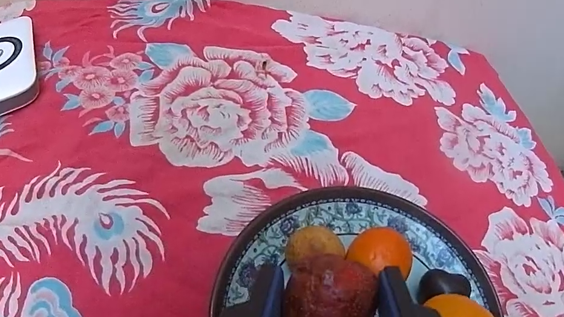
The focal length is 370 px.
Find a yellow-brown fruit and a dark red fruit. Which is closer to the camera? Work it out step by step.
Yellow-brown fruit: pixel (313, 242), depth ≈ 15.7 cm
Dark red fruit: pixel (331, 303), depth ≈ 10.9 cm
Comparison: 10.9 < 15.7
Answer: dark red fruit
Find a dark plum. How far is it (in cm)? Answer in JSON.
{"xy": [443, 285], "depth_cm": 16.8}
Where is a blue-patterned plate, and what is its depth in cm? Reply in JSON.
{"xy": [235, 251], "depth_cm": 15.3}
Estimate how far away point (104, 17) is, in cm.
23.2
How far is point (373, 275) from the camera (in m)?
0.118
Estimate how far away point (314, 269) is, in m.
0.114
